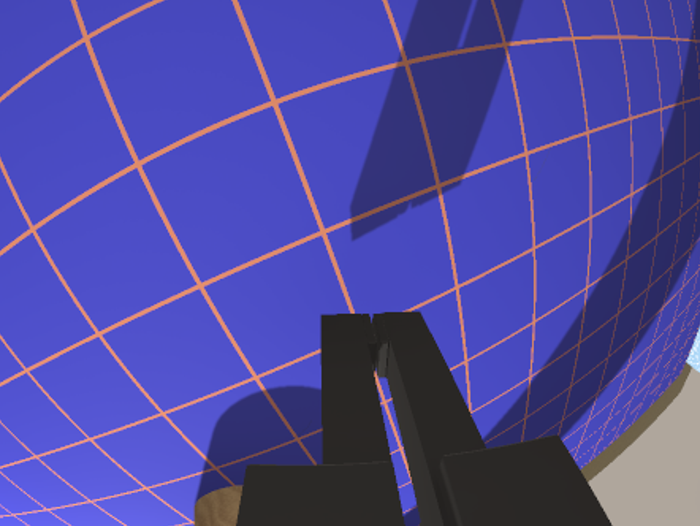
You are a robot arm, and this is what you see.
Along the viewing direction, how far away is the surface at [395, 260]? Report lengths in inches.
4.4in.
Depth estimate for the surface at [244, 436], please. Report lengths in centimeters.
12.3cm.
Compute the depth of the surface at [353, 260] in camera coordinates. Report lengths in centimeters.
10.8cm.
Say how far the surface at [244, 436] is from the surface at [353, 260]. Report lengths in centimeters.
8.0cm.
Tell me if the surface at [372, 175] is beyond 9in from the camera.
No.
